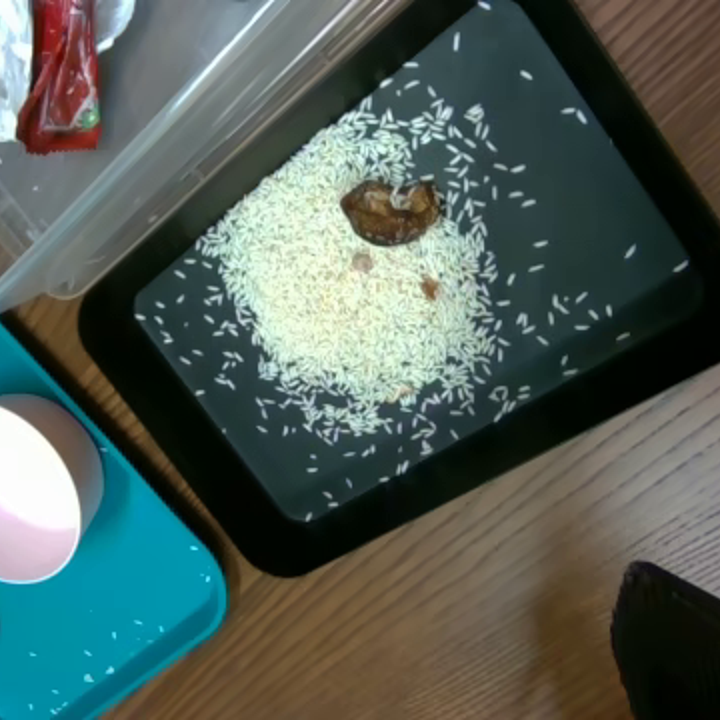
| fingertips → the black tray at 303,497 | 28.5 centimetres. |
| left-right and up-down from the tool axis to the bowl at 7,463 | Left: 18.9 centimetres, then down: 16.1 centimetres. |
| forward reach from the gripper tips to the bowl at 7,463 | 27.4 centimetres. |
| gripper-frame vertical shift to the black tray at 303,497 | Down: 15.9 centimetres. |
